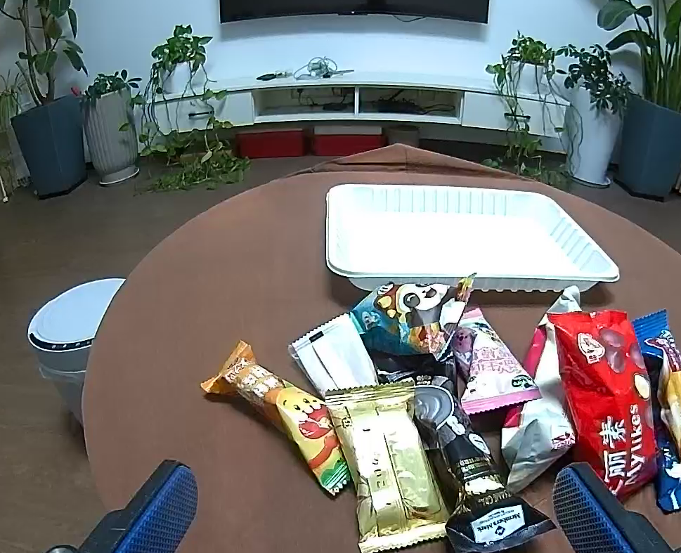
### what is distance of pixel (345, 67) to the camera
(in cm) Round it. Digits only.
220

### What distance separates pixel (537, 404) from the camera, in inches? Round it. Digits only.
10

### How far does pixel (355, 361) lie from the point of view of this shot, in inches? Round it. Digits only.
12

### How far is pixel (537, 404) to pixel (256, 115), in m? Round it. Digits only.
2.33

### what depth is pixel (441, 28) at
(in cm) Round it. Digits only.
206

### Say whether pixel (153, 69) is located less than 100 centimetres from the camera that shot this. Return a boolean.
False

